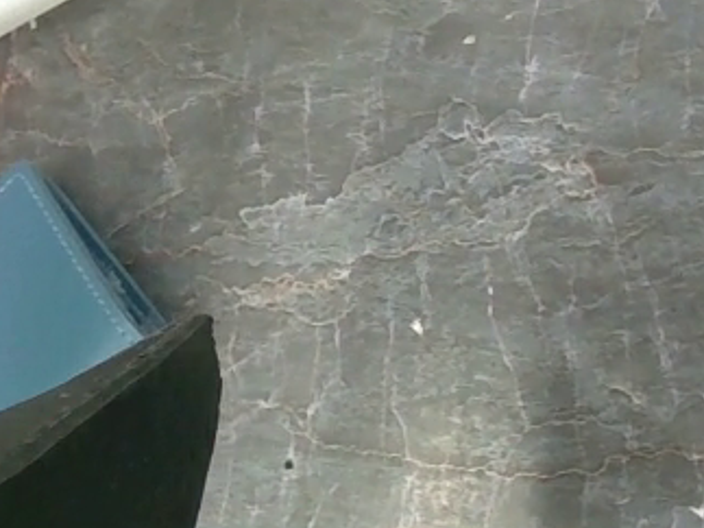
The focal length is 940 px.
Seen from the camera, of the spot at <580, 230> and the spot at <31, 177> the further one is the spot at <31, 177>.
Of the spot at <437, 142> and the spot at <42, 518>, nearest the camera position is the spot at <42, 518>.
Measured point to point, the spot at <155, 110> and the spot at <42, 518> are 20 cm apart.
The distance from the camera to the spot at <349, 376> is 24 cm.
